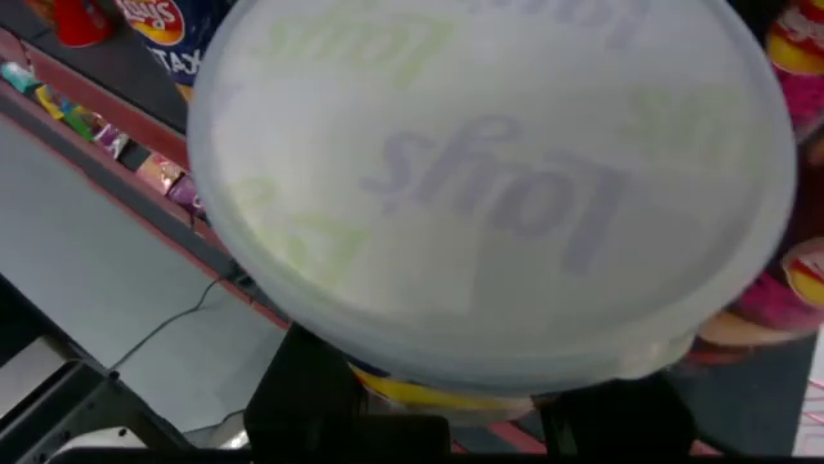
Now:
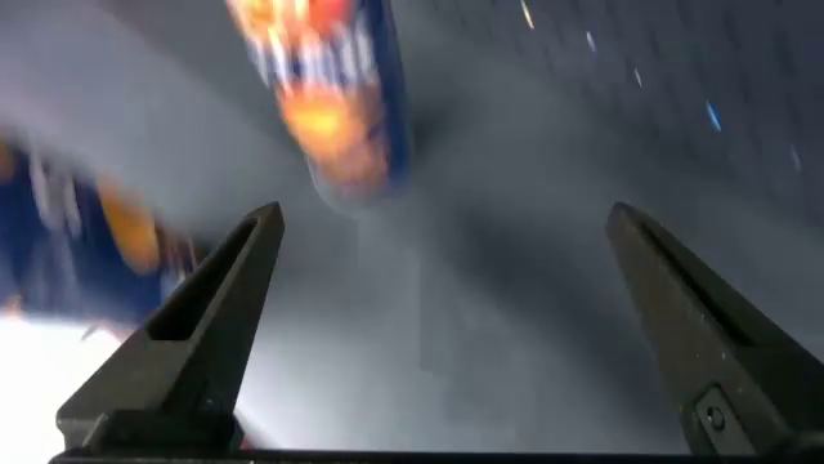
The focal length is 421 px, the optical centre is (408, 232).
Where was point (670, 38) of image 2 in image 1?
out of view
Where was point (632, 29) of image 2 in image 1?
out of view
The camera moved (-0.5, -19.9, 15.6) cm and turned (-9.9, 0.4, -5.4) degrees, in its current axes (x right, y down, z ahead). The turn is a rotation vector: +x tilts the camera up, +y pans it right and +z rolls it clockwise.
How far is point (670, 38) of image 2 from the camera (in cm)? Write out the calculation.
Same point in image 1: out of view, so can't triangulate
Depth by eye ≈ 22.9 cm
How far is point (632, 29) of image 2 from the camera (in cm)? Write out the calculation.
Same point in image 1: out of view, so can't triangulate
Depth by eye ≈ 23.8 cm
